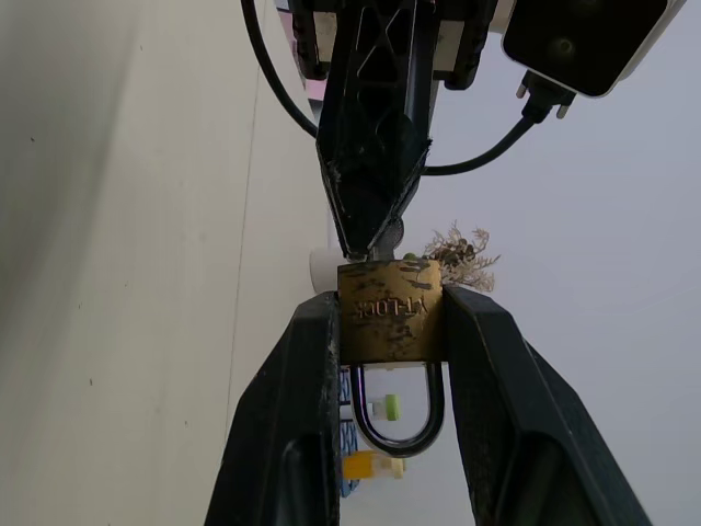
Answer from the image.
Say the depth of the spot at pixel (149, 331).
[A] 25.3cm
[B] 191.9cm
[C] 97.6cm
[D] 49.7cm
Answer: A
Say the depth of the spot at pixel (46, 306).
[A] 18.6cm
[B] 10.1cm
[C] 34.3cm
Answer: A
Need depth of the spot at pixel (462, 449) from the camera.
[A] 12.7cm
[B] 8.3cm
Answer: B
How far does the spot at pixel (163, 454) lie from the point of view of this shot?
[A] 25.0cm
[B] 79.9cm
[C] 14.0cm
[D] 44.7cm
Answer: A
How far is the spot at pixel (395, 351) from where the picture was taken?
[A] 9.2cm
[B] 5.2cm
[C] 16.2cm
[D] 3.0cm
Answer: A
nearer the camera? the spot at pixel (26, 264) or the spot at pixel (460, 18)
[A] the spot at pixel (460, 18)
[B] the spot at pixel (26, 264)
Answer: A
